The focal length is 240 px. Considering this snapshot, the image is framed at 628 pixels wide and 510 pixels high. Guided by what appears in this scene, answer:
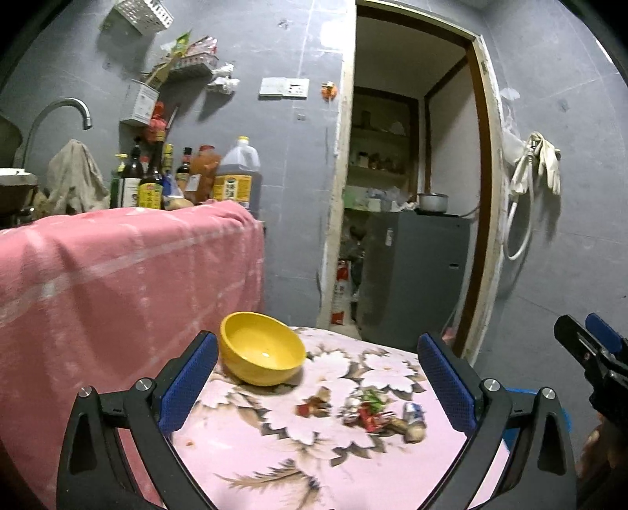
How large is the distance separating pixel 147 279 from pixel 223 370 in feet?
0.69

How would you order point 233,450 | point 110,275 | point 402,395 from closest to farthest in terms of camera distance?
point 110,275 < point 233,450 < point 402,395

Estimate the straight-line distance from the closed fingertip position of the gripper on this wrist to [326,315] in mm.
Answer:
734

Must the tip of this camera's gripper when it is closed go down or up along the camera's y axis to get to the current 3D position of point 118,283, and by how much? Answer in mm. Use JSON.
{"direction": "up", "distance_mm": 20}

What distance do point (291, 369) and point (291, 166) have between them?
64.2 centimetres

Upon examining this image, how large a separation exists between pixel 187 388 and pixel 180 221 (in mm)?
235

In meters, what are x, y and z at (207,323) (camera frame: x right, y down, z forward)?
(-0.161, 0.089, 0.328)

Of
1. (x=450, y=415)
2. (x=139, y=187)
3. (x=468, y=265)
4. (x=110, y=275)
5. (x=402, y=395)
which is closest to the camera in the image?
(x=450, y=415)

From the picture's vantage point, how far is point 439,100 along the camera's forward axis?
145.7 centimetres

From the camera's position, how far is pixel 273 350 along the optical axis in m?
0.41

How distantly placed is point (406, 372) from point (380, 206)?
1851 mm

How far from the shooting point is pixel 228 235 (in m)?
0.40

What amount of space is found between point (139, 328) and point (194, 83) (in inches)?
38.43

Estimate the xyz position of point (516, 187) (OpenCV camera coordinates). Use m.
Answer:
(0.748, -0.285, 0.629)

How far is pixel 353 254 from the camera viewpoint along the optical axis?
1778mm

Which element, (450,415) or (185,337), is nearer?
(450,415)

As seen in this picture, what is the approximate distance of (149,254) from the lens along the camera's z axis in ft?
0.60

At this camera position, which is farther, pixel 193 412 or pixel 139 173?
pixel 139 173

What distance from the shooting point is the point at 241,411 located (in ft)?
0.85

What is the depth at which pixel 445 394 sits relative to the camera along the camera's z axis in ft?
0.24

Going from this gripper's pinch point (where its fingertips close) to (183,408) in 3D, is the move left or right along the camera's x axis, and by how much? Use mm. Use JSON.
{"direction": "left", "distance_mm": 49}

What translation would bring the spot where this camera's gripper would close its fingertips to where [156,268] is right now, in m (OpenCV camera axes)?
(-0.153, -0.031, 0.065)

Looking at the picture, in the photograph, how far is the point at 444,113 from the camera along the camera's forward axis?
1.42m

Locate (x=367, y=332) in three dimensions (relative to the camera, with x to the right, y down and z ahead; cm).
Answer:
(33.2, 44.0, 147.7)

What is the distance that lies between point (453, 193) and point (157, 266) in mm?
1713

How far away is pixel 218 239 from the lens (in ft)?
1.17

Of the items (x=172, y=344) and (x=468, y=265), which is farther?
(x=468, y=265)
